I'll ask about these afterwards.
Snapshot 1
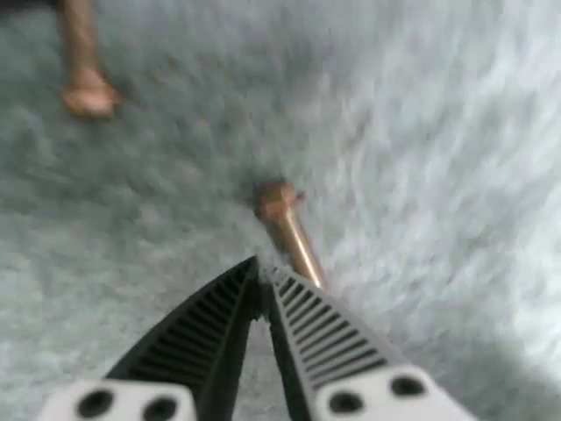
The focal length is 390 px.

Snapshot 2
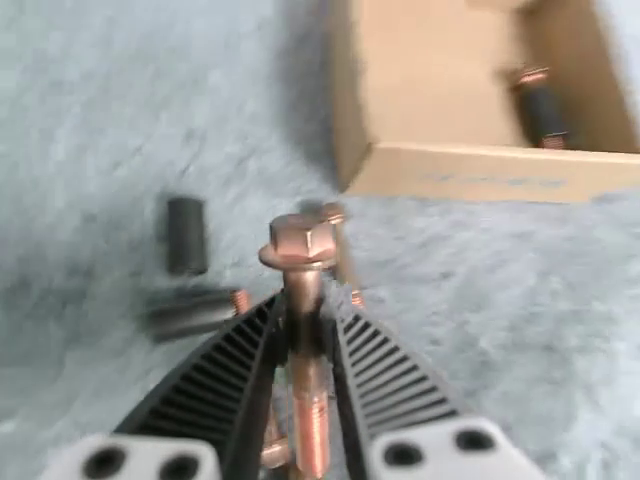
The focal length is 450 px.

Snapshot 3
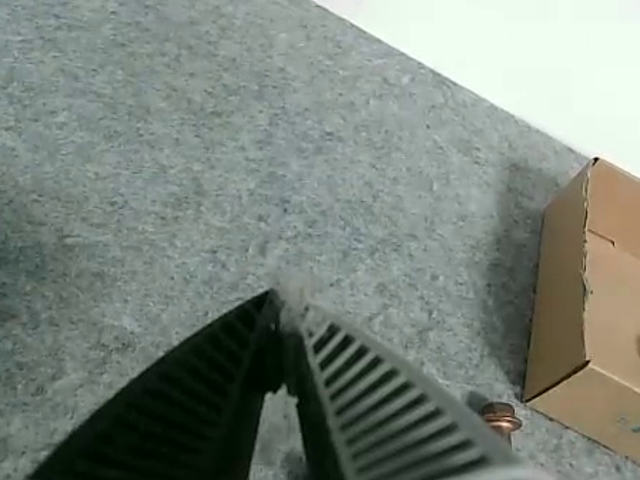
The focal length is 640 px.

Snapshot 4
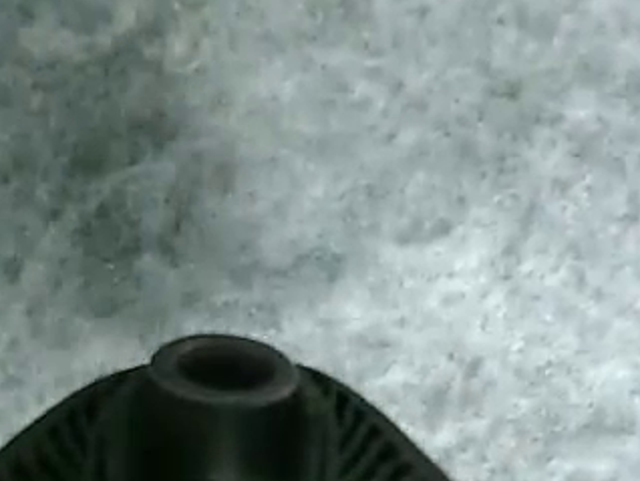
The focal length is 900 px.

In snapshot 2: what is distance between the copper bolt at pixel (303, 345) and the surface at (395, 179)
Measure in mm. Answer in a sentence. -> The 3D distance between the copper bolt at pixel (303, 345) and the surface at (395, 179) comes to 134 millimeters.
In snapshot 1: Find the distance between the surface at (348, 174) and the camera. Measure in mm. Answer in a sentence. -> The z-distance from the camera to the surface at (348, 174) is 161 millimeters.
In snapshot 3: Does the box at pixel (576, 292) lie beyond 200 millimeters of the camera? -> Yes
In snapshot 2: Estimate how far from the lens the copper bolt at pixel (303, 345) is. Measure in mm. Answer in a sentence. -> The copper bolt at pixel (303, 345) has a depth from the camera of 113 millimeters.
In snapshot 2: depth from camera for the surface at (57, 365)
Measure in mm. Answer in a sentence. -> The camera sees the surface at (57, 365) at a depth of 182 millimeters.
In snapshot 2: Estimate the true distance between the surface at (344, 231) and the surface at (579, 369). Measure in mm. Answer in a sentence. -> The distance of the surface at (344, 231) from the surface at (579, 369) is about 138 millimeters.
